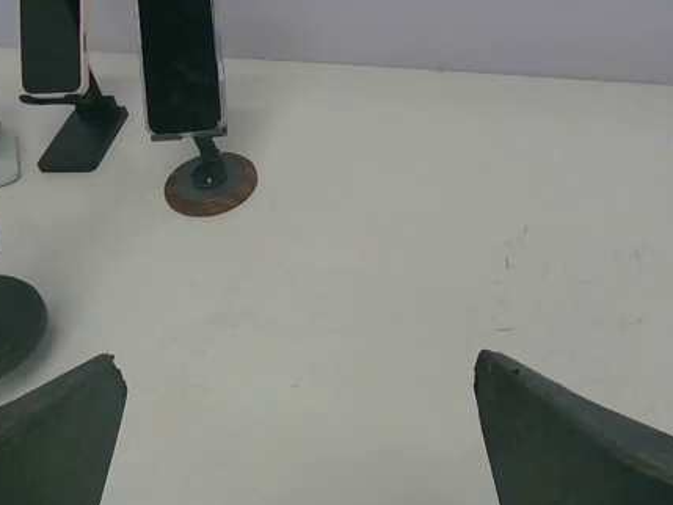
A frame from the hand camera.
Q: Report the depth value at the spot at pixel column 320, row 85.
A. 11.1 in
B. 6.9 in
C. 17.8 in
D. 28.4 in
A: D. 28.4 in
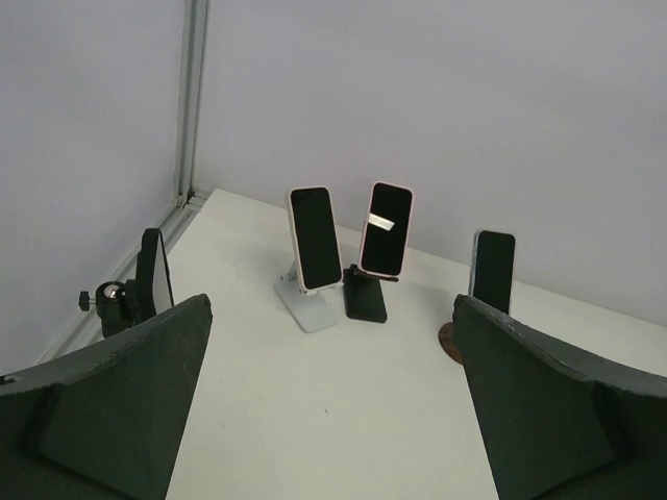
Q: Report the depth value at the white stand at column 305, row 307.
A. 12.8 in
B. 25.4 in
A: B. 25.4 in
